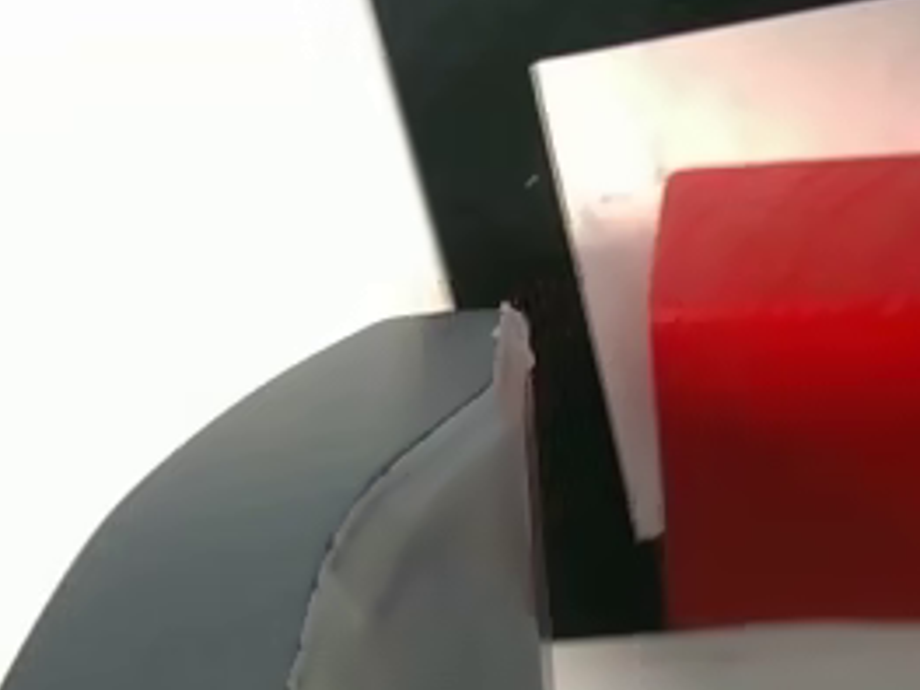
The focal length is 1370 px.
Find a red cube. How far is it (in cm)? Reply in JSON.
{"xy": [858, 316], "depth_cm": 13.1}
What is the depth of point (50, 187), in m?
0.184
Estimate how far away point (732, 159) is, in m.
0.167
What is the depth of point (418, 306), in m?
0.184
